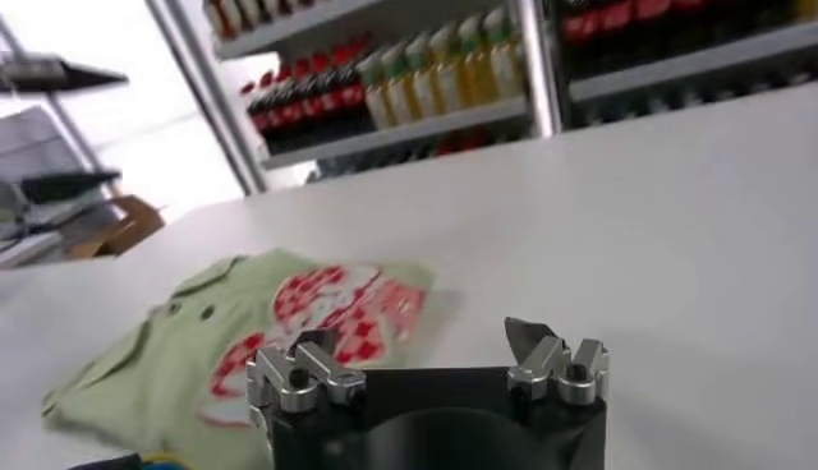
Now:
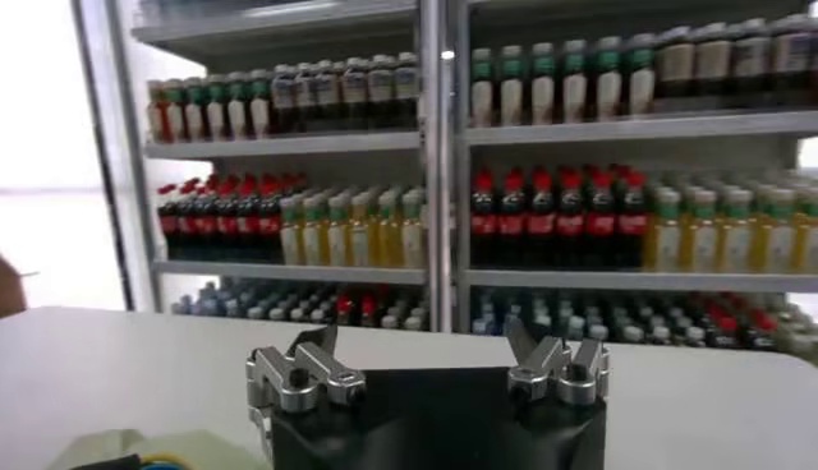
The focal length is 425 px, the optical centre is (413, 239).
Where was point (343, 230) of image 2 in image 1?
[427, 78]
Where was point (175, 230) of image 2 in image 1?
[268, 126]
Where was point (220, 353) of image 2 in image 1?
[362, 199]
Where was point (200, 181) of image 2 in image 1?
[274, 72]
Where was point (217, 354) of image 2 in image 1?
[361, 200]
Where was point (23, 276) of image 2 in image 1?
[159, 209]
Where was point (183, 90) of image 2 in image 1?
out of view
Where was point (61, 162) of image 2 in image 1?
[147, 99]
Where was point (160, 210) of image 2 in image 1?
[248, 110]
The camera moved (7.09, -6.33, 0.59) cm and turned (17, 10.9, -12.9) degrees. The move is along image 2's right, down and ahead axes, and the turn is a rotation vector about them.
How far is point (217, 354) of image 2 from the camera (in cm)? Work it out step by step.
Match in image 1: (361, 200)
Lens distortion: small
Without the rotation = (361, 200) rotated by (-17, -10.9, 12.9) degrees = (271, 307)
Parallax in x = 271 - 217 = 54 px
Pixels from centre = 271 - 413 = -142 px
Depth = (focal length * move right - pixels from centre * move ahead) / parallax = (425 * 7.09 - (-142) * 0.59) / 54 = (3013.25 - (-83.78)) / 54 = 3097.03 / 54 = 57.4 cm
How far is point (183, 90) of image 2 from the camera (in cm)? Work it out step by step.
Match in image 1: out of view, so can't triangulate
Depth ~ 126.5 cm
